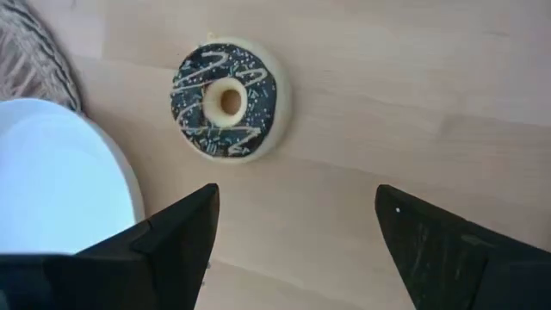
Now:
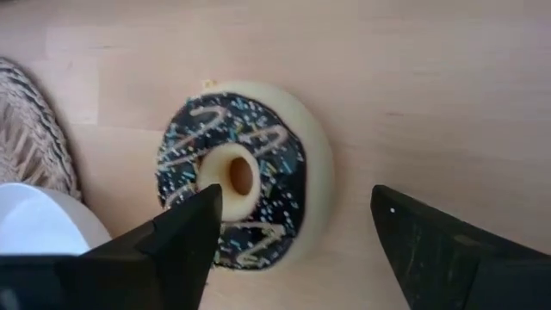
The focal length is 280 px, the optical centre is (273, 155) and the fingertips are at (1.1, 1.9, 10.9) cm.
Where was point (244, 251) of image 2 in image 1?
[233, 144]
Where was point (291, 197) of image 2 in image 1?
[266, 111]
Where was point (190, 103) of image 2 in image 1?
[202, 48]
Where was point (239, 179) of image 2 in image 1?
[228, 105]
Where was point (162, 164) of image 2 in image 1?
[177, 88]
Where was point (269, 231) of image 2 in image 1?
[251, 131]
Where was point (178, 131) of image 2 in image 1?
[192, 66]
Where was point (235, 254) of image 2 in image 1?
[228, 146]
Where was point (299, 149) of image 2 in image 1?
[273, 83]
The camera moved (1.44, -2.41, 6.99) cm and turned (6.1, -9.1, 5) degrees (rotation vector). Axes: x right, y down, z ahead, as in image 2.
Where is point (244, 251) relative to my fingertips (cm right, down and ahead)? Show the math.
In image 1: (233, 144)
Lens distortion: small
Without the rotation = (233, 144) rotated by (-6.1, 9.1, -5) degrees = (278, 175)
Shift in y = 175 − 251 = -76 px
Pixels from centre = 175 − 155 = 20 px
Depth = (focal length × move down − pixels from centre × move ahead) / shift = (280 × (-2.41) − 20 × 6.99) / (-76) = (-674.8 − 139.8) / (-76) = -814.6 / (-76) = 10.7 cm
Right of the camera = (x − centre x) × depth / focal length = (244 − 273) × 10.7 / 280 = -1.1 cm
Down from the camera = (y − centre y) × depth / focal length = (251 − 155) × 10.7 / 280 = 3.7 cm
From the fingertips = (right, down, depth) − fingertips = (-1.1, 3.7, 10.7) − (1.1, 1.9, 10.9) = (-2.2, 1.8, -0.2) cm
Is that point where the fingertips would close? maybe
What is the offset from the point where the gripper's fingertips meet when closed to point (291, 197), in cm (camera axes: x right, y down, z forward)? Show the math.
In image 1: (266, 111)
Lens distortion: small
Without the rotation = (266, 111) rotated by (-6.1, 9.1, -5) degrees = (308, 140)
Shift in y = 140 − 197 = -57 px
Pixels from centre = 140 − 155 = -15 px
Depth = (focal length × move down − pixels from centre × move ahead) / shift = (280 × (-2.41) − (-15) × 6.99) / (-57) = (-674.8 − (-104.85)) / (-57) = -569.95 / (-57) = 10.0 cm
Right of the camera = (x − centre x) × depth / focal length = (291 − 273) × 10.0 / 280 = 0.6 cm
Down from the camera = (y − centre y) × depth / focal length = (197 − 155) × 10.0 / 280 = 1.5 cm
From the fingertips = (right, down, depth) − fingertips = (0.6, 1.5, 10.0) − (1.1, 1.9, 10.9) = (-0.5, -0.4, -0.9) cm
Is that point where the fingertips would close? yes
